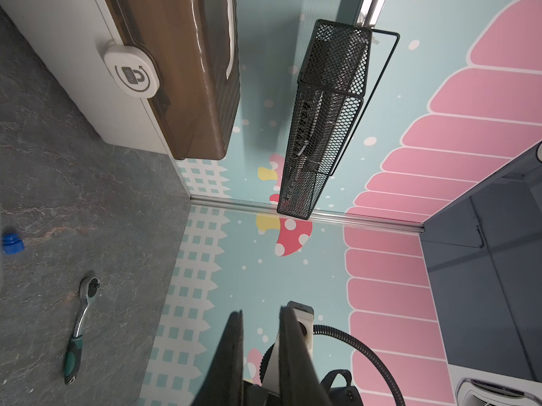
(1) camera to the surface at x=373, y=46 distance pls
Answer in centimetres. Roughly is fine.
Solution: 41 centimetres.
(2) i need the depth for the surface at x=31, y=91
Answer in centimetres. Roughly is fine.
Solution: 25 centimetres.
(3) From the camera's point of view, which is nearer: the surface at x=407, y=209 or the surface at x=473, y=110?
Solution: The surface at x=473, y=110.
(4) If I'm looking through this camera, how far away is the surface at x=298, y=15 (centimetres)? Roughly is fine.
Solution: 37 centimetres.
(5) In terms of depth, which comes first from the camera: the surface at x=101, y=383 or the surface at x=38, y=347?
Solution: The surface at x=38, y=347.
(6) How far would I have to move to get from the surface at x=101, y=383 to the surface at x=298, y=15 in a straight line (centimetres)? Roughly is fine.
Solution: 75 centimetres.
